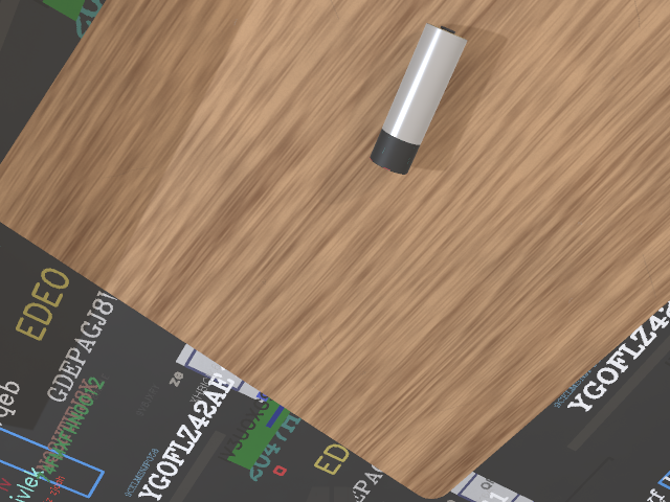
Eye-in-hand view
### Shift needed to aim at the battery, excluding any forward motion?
Right 3.9 cm, up 3.7 cm

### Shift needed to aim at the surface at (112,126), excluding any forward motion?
Left 11.4 cm, up 2.0 cm

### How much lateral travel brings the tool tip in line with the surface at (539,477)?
Right 13.4 cm

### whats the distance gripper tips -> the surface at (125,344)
28.5 cm

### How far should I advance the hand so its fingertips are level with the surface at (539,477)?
23.7 cm

